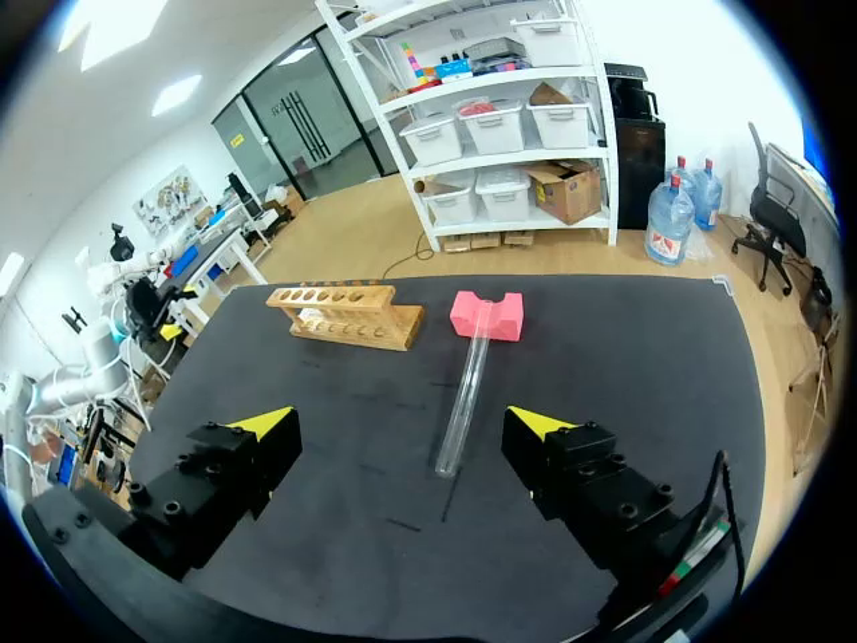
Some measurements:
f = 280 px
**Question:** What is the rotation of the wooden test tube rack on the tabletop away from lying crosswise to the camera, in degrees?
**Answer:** 16°

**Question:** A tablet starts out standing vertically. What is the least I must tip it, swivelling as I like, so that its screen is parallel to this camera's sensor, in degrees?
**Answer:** 45°

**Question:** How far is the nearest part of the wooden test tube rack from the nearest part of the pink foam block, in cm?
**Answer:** 5 cm

